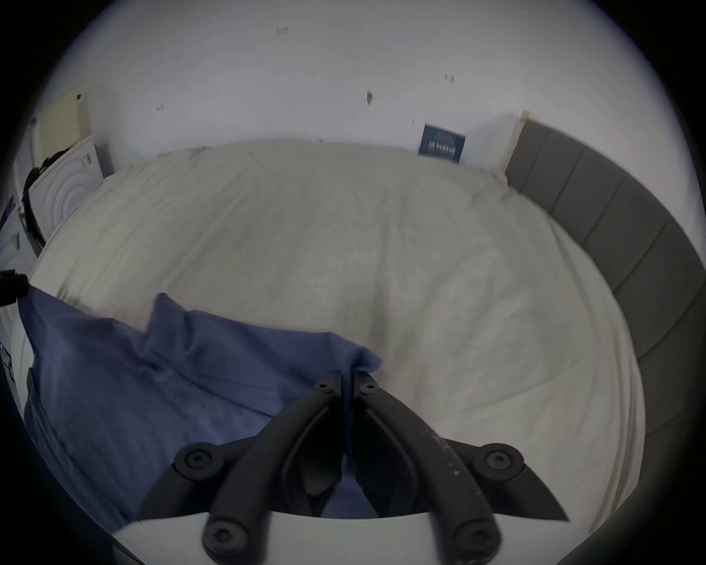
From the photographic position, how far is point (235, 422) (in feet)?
0.372

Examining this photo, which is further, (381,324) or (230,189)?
(230,189)

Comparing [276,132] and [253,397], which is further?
[276,132]

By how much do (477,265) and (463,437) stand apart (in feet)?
0.649

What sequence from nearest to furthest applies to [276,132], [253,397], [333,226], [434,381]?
[253,397] → [434,381] → [333,226] → [276,132]

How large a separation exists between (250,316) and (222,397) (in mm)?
73

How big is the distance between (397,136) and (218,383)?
872 millimetres

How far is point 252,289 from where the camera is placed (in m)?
0.182

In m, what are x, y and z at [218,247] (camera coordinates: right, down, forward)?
(-0.159, -0.042, 0.212)

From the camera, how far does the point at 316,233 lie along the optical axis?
0.241 m

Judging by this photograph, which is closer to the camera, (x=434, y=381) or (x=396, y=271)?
(x=434, y=381)

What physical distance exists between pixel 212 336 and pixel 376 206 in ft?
0.875

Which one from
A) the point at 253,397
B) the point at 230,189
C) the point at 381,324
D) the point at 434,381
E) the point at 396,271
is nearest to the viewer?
the point at 253,397

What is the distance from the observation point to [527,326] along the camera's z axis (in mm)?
181

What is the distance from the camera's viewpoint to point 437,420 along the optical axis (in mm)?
127

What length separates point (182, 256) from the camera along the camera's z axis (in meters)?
0.197

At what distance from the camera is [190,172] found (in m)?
0.379

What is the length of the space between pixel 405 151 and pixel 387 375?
2.386ft

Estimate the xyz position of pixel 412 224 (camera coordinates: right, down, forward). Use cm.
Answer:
(8.2, -8.1, 27.5)

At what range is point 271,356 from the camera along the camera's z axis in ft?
0.457

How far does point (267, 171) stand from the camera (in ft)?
1.214

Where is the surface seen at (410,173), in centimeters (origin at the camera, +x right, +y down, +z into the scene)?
(13.5, -25.7, 43.3)

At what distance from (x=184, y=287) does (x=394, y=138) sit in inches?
32.16
